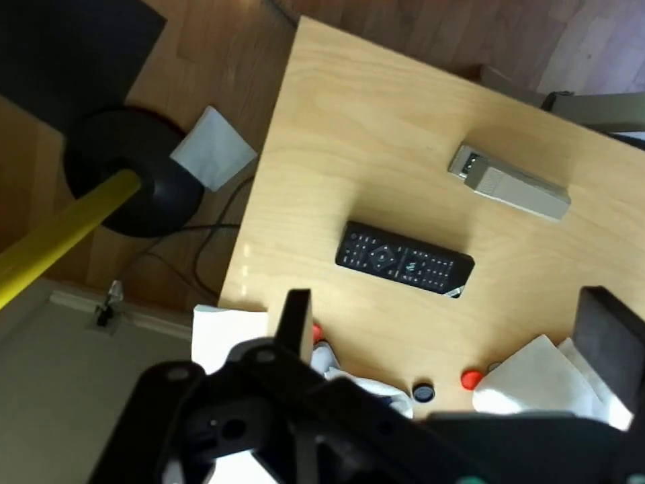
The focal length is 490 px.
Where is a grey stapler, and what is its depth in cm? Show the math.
Pixel: (515, 185)
Edges: (451, 159), (567, 211)
Size in the image = sqrt((567 - 451)**2 + (211 - 159)**2) = 127 px
True size ~ 13.7 cm
Distance = focal length * true size / size in the image = 490 * 13.7 / 127 = 52.9 cm
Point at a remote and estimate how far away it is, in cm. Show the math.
Pixel: (405, 259)
Edges: (341, 242), (467, 277)
Size in the image = sqrt((467 - 341)**2 + (277 - 242)**2) = 131 px
True size ~ 15.6 cm
Distance = focal length * true size / size in the image = 490 * 15.6 / 131 = 58.4 cm
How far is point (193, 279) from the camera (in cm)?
141.7
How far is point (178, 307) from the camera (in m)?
1.455
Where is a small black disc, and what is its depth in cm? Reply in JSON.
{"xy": [424, 391], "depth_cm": 67.9}
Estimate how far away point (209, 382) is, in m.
0.111
